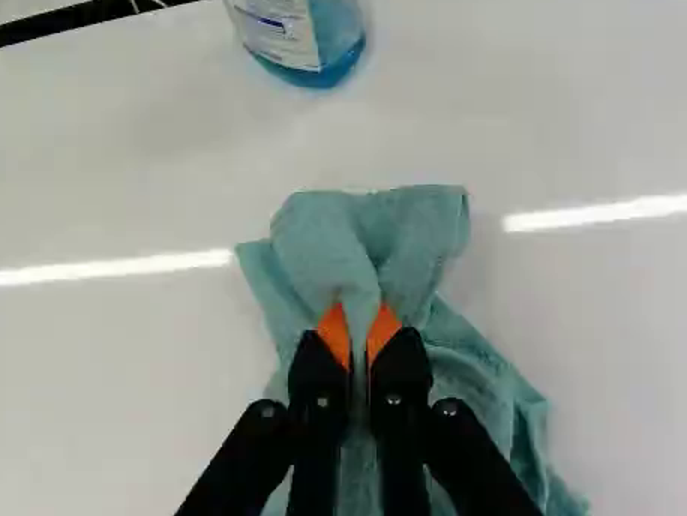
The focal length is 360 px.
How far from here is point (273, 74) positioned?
29.3cm

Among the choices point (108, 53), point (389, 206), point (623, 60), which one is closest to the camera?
point (389, 206)

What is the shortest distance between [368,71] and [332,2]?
6.6 centimetres

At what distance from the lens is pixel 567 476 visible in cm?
17.7

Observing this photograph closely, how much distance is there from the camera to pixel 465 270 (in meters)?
0.220

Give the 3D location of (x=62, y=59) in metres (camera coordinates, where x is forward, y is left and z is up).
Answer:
(0.341, 0.266, 0.188)

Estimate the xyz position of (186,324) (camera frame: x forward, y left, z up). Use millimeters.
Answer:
(237, 102, -44)

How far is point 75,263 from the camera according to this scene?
0.265 meters

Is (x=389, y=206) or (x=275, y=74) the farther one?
(x=275, y=74)

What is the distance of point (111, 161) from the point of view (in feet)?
0.956

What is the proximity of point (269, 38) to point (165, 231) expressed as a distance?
0.155 metres

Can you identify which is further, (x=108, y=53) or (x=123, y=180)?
(x=108, y=53)

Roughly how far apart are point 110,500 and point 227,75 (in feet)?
1.018

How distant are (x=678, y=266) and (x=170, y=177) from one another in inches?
13.55

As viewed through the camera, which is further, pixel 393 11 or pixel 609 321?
pixel 393 11

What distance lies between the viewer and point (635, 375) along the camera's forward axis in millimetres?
187

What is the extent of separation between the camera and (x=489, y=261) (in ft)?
0.718

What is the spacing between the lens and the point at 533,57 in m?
0.262

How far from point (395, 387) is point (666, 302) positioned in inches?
7.19

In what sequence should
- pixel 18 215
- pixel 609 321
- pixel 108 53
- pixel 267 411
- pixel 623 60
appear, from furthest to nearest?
pixel 108 53 > pixel 18 215 > pixel 623 60 > pixel 609 321 > pixel 267 411

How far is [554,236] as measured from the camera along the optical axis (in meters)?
0.218

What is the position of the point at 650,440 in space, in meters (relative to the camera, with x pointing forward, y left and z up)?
(0.176, -0.158, -0.094)

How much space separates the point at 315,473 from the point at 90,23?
460 millimetres
